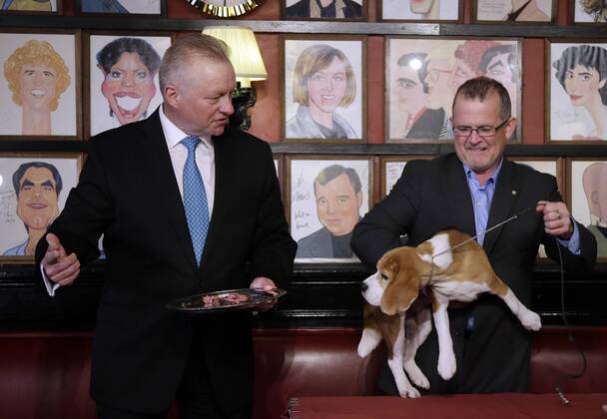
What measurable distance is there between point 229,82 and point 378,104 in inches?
63.0

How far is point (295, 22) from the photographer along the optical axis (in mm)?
3848

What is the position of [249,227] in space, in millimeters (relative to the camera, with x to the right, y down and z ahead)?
(-176, 60, 2553)

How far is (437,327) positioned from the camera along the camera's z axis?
2316 mm

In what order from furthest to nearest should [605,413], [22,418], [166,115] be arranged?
1. [22,418]
2. [166,115]
3. [605,413]

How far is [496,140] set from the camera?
7.93 feet

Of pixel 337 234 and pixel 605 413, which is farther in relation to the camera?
pixel 337 234

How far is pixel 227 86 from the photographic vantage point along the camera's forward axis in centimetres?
246

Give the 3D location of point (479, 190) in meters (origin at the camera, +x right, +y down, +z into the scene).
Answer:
(0.56, -0.06, 2.50)

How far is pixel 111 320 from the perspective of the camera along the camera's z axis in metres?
2.43

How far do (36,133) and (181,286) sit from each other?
178cm

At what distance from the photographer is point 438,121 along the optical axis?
3932mm

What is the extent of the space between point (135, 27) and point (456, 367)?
7.67ft

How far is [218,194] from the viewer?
2.48m

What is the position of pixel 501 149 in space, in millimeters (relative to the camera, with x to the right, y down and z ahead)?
(616, -188, 2451)

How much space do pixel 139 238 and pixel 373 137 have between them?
181 cm

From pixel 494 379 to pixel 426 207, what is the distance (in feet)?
1.90

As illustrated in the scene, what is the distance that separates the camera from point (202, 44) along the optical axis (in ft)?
8.05

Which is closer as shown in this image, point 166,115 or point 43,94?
point 166,115

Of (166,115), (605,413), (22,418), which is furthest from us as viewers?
(22,418)

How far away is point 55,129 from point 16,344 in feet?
3.41

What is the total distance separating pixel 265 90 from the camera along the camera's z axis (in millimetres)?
3885

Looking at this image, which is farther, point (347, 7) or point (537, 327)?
point (347, 7)
